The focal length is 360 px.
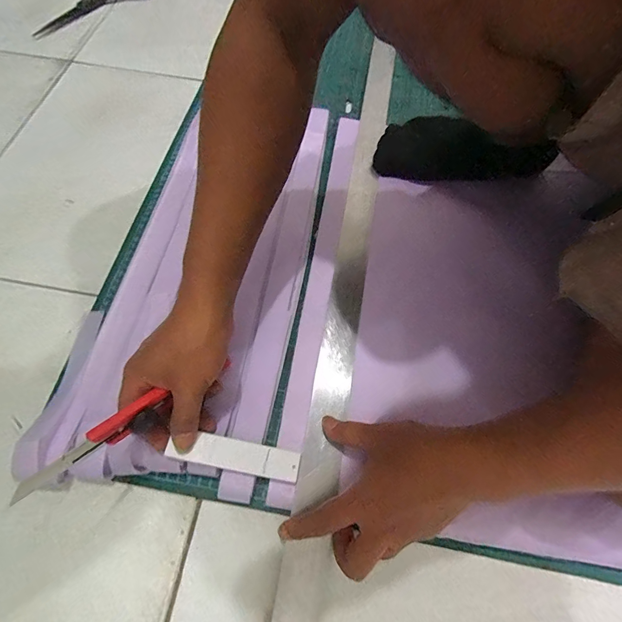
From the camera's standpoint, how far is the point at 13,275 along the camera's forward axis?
42.0 centimetres

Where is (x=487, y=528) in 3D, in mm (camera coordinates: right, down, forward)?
(153, 189, 312)

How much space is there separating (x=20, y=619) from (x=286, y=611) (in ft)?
0.708

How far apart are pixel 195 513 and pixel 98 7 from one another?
2.762 feet

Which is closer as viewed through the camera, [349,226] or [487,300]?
[487,300]

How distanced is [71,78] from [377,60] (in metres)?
0.492

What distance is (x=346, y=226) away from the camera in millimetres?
454

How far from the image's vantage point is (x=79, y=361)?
364 mm

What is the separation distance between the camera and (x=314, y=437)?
0.344 meters

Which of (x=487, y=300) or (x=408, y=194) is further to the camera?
(x=408, y=194)

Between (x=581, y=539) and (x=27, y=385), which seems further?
(x=27, y=385)

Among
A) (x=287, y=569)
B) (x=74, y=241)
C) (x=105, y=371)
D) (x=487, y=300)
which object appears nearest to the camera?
(x=287, y=569)

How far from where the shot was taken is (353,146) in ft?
1.674

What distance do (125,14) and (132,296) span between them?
589 mm

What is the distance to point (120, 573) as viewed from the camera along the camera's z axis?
0.303m

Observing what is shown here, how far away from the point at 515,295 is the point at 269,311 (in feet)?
0.878

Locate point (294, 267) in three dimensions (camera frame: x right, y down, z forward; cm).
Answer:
(-2.0, -5.1, 42.0)

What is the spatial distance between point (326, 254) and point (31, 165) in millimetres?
419

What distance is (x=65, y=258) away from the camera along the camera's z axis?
16.91 inches

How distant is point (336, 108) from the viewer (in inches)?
22.15

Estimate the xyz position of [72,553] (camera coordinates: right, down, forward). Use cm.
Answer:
(-20.4, 20.8, 30.8)

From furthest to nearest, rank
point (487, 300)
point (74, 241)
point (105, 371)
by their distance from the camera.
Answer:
point (74, 241)
point (487, 300)
point (105, 371)

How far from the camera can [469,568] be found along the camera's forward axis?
1.025 feet
